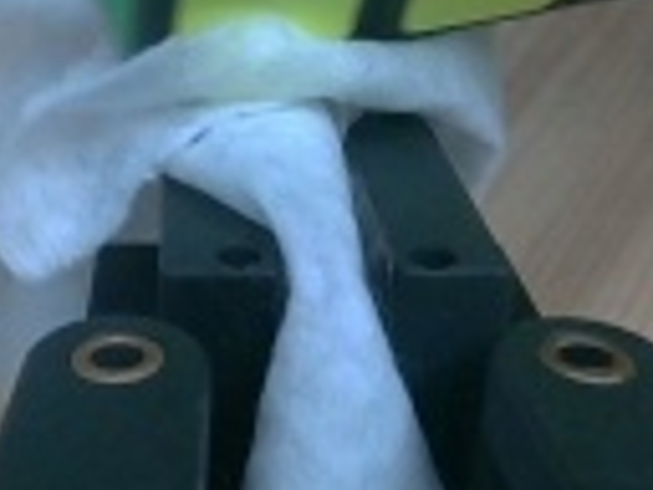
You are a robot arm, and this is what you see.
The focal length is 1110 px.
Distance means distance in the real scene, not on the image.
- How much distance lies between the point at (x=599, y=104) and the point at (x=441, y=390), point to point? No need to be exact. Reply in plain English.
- About 12 centimeters.
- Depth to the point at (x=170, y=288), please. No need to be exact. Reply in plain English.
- I'd estimate 8 centimeters.
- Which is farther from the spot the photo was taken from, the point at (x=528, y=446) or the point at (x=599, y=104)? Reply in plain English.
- The point at (x=599, y=104) is farther.
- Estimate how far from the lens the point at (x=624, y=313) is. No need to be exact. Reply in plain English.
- The point at (x=624, y=313) sits about 17 centimeters away.
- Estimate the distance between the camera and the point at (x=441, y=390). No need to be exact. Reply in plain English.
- It's roughly 8 centimeters from the lens.
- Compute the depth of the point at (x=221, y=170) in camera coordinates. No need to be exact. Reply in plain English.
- Approximately 9 centimeters.
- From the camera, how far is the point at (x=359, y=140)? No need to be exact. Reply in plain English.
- It's roughly 10 centimeters from the lens.
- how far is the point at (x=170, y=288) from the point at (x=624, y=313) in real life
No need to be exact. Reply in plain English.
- Just about 10 centimeters.
